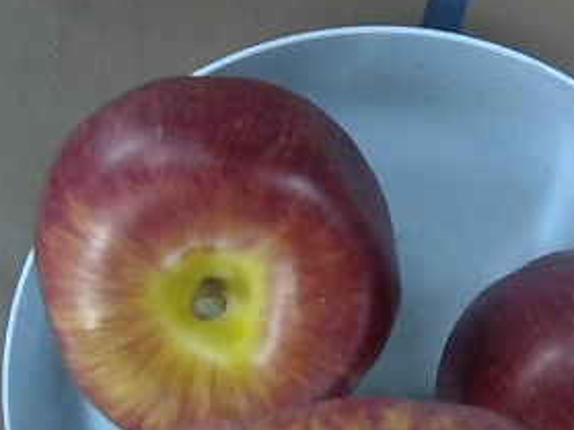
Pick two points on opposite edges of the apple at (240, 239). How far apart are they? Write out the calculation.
True size ≈ 6.9 cm
Edge pixels: (53, 327), (375, 177)
Apparent size = √((375 − 53)² + (327 − 177)²) = 355 px
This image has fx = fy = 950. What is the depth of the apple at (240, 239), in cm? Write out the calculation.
Distance = focal length × true size ÷ apparent size = 950 × 6.9 ÷ 355 = 18.5 cm
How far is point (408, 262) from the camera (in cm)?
24.3
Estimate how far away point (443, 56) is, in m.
0.221
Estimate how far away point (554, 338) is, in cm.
19.0
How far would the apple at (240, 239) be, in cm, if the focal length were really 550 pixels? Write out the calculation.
Distance = focal length × true size ÷ apparent size = 550 × 6.9 ÷ 355 = 10.7 cm
